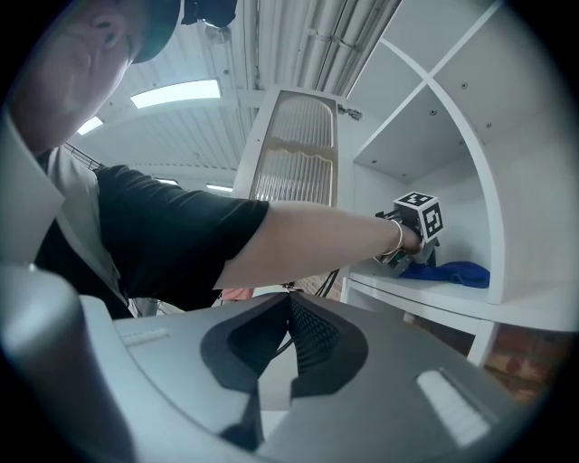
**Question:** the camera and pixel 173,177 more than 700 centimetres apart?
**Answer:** Nope

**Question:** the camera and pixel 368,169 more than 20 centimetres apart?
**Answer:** Yep

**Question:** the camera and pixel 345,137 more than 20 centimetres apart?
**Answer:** Yep

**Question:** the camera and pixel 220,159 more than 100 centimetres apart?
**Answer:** Yep

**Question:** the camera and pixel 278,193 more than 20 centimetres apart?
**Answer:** Yep

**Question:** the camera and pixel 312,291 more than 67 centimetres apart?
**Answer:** Yep

